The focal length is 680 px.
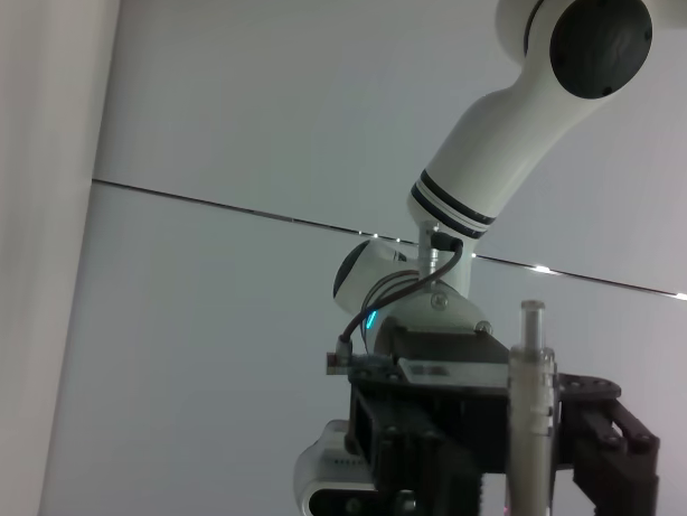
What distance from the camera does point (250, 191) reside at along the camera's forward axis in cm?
73.7

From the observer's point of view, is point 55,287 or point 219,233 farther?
point 219,233

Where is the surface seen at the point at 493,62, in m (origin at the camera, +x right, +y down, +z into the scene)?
(0.161, -0.210, 0.728)

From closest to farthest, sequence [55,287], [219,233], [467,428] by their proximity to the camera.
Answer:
1. [467,428]
2. [55,287]
3. [219,233]

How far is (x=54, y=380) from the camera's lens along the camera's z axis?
28.55 inches

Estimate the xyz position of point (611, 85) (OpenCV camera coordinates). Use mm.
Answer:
(145, -93, 368)

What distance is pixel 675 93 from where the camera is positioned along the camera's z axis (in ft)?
2.495

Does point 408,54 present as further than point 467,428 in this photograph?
Yes

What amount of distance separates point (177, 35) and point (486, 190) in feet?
1.410

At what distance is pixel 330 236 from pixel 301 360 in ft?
0.481

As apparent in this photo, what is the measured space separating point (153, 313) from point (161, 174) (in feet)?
0.505

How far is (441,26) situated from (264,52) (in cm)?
18.7

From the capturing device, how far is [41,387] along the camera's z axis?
26.54 inches

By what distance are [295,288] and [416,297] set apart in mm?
375

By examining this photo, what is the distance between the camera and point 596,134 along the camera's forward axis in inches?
29.89

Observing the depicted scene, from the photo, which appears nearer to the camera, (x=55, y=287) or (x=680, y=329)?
(x=55, y=287)

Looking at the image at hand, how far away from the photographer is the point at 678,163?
0.775 meters

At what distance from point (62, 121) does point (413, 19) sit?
0.365 meters

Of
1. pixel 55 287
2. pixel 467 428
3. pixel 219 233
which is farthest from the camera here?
pixel 219 233

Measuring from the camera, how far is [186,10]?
2.262 feet

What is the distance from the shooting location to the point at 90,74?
0.621 meters

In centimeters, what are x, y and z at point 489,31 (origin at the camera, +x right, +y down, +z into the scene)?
(15.3, -23.7, 71.4)

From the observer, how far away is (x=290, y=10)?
69.5 centimetres
